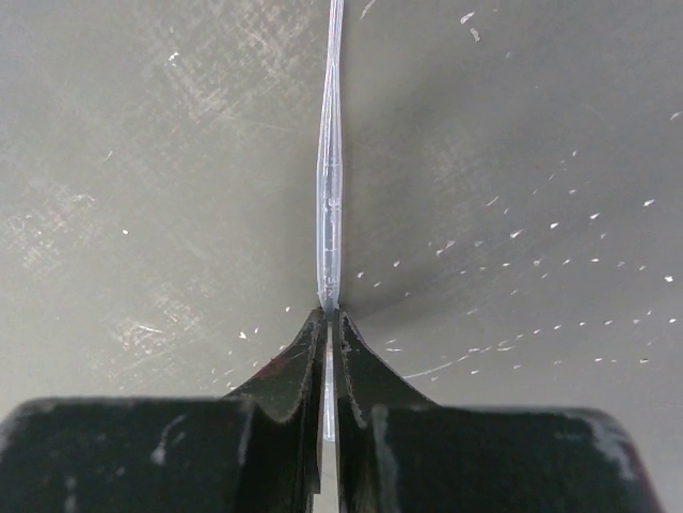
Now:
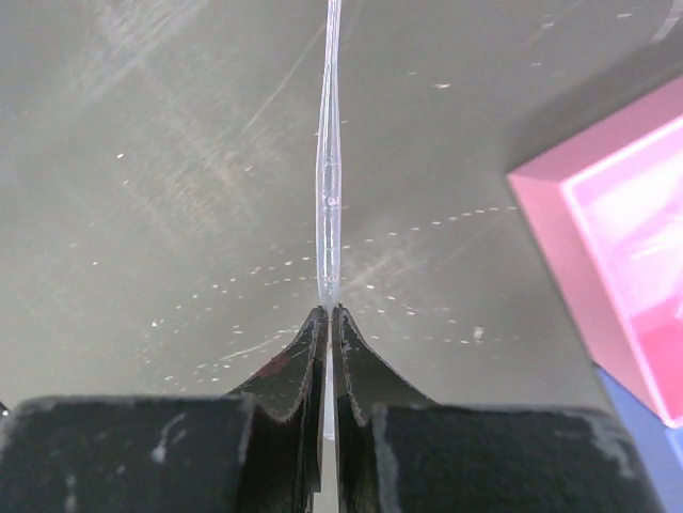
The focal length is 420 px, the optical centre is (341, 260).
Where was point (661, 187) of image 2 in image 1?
out of view
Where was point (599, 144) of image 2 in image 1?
out of view
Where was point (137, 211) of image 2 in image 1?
[202, 124]
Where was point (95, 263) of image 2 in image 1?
[126, 232]
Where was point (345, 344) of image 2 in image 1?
on the gripper
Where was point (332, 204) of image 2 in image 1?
moved
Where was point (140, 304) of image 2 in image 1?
[216, 303]
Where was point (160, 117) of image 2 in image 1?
out of view
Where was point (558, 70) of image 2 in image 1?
out of view
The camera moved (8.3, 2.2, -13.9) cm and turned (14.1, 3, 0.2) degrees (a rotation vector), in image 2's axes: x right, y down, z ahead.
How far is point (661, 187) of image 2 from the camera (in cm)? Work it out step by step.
Same point in image 1: out of view, so can't triangulate
Depth ≈ 25.4 cm
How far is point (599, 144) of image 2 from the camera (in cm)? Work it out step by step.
Same point in image 1: out of view, so can't triangulate
Depth ≈ 20.8 cm
